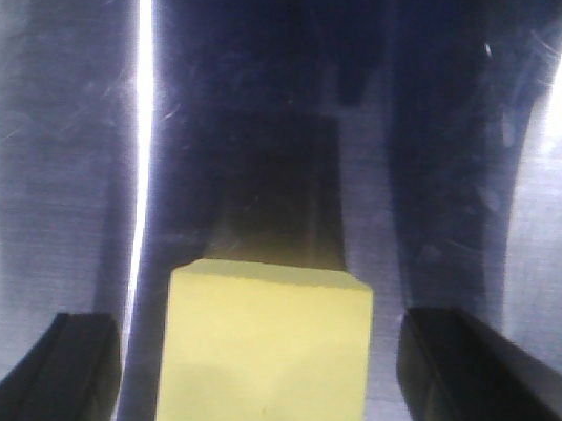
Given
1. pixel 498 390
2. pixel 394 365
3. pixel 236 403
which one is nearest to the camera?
pixel 498 390

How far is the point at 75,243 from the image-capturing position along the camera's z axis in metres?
0.198

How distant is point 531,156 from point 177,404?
0.163 meters

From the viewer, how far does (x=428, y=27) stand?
20.8 cm

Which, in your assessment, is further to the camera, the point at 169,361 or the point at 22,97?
the point at 22,97

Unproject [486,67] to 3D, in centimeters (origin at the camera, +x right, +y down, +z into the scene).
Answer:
(8.1, -5.7, 20.9)

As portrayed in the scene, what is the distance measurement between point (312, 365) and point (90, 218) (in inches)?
4.30

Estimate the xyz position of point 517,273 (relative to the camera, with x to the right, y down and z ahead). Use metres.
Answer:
(0.089, 0.024, 0.202)

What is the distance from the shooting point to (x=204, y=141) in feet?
0.658

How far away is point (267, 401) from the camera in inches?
5.25

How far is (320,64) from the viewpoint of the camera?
20.6cm

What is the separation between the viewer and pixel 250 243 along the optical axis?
201mm

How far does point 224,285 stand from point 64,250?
8.9 centimetres

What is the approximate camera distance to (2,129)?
0.204 m

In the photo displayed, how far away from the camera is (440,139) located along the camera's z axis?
205 millimetres

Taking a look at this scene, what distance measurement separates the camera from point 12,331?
7.72 inches

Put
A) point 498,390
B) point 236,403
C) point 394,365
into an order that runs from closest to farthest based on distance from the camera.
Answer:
point 498,390
point 236,403
point 394,365

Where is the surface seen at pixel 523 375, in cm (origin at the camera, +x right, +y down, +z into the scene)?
(3.8, 2.6, 8.3)

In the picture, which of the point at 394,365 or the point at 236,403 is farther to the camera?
the point at 394,365

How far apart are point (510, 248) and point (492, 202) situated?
0.019 m

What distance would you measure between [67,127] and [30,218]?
0.039 m

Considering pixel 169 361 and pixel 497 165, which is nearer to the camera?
pixel 169 361

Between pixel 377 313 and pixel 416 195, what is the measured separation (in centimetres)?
4.8
